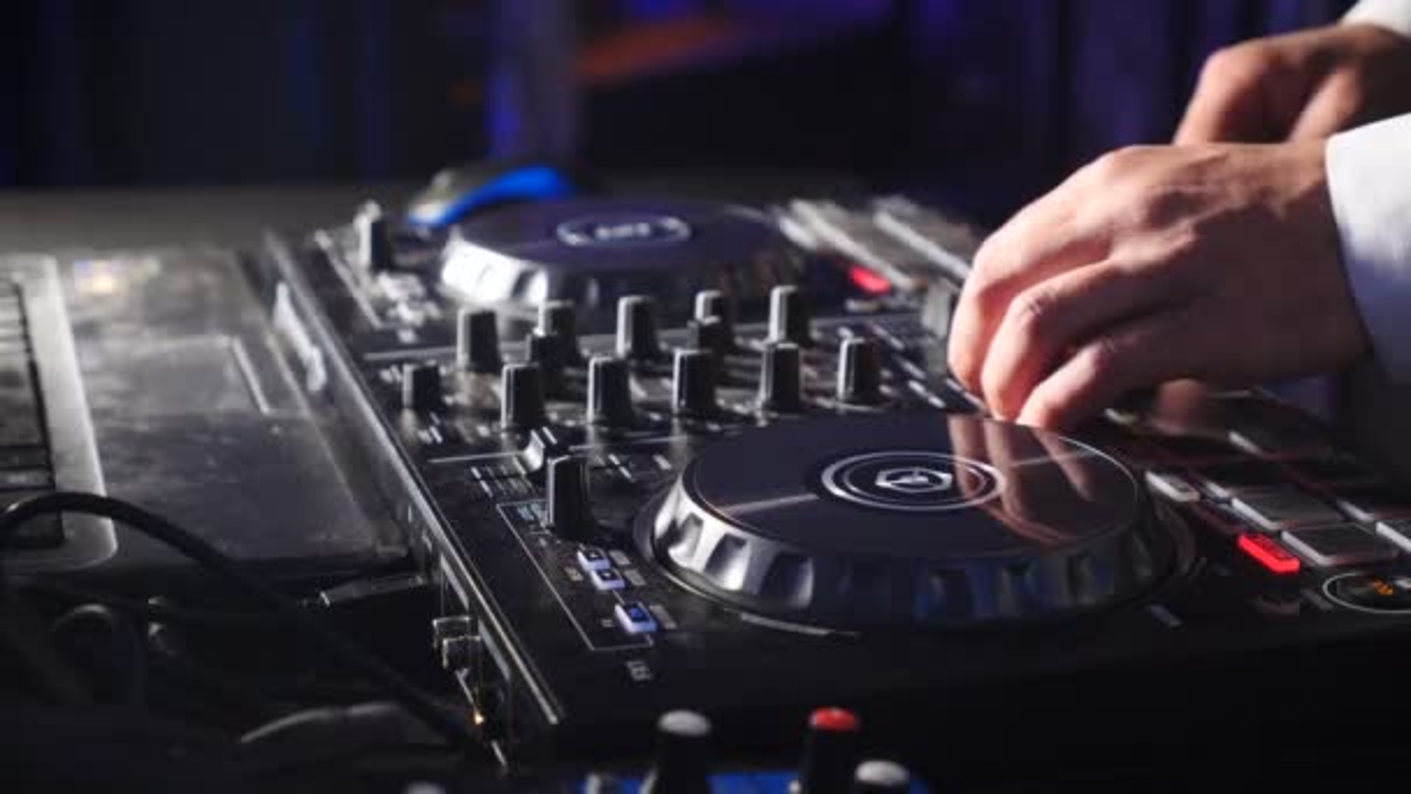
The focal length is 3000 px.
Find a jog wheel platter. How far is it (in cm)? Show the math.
Position in the image: (906, 525)
Opposite edges: (641, 516), (1175, 530)
Apparent size = sqrt((1175 - 641)**2 + (530 - 516)**2) = 534 px
True size ~ 15.3 cm
Distance = focal length * true size / apparent size = 3000 * 15.3 / 534 = 86.0 cm
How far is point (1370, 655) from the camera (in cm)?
82.8
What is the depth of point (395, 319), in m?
1.146
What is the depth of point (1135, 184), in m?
1.015
